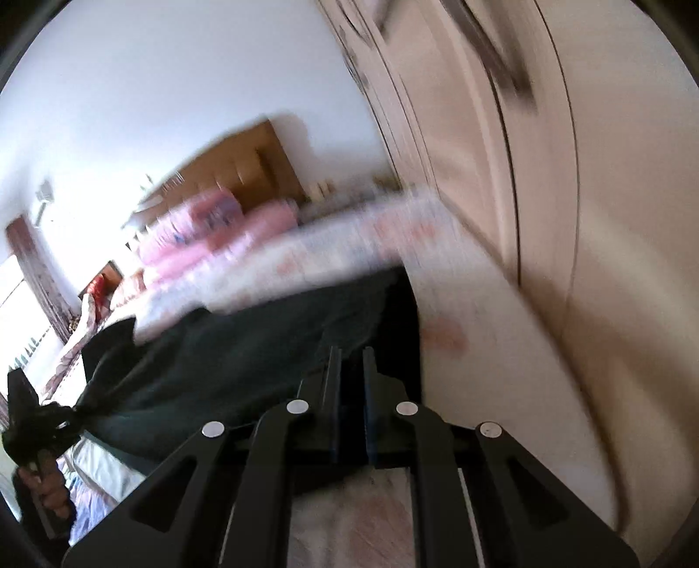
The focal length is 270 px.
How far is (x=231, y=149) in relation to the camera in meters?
1.49

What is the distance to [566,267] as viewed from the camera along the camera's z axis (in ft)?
0.47

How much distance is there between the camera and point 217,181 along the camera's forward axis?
5.138 ft

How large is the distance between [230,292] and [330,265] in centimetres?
22.5

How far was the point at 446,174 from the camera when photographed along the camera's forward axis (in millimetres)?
388

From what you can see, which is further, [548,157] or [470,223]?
[470,223]

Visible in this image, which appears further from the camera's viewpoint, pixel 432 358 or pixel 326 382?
pixel 432 358

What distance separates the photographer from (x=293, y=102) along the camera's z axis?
140.2 centimetres

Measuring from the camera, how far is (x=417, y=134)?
464 millimetres

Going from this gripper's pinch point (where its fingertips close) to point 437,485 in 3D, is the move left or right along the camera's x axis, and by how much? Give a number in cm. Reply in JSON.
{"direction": "right", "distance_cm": 1.8}

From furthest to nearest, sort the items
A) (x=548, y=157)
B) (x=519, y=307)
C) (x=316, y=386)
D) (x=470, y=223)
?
(x=470, y=223), (x=519, y=307), (x=548, y=157), (x=316, y=386)

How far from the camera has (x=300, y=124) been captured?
149.9 cm

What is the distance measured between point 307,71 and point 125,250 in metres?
2.39

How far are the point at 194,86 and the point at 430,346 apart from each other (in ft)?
7.14

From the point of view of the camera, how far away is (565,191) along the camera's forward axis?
0.381ft

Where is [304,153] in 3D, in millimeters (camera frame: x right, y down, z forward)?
(-323, -906, 1617)

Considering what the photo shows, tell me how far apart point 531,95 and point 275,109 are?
5.918 feet

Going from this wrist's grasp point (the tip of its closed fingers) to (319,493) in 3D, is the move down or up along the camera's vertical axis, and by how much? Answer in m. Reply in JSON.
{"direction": "down", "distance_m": 0.109}

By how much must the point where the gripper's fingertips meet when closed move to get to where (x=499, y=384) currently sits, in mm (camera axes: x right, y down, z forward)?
(107, 34, 39)

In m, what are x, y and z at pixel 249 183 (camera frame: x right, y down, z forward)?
(-0.669, -0.681, 1.559)

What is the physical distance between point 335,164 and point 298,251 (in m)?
1.38

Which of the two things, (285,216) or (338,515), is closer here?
(338,515)

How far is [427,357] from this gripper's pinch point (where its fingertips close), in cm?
10.9

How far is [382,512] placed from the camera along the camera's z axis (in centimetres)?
12.7

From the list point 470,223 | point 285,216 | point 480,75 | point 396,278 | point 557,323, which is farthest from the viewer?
point 285,216

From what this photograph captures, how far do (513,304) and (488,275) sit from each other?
5.2cm

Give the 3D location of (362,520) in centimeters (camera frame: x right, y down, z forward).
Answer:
(0.6, 14.9, 12.6)
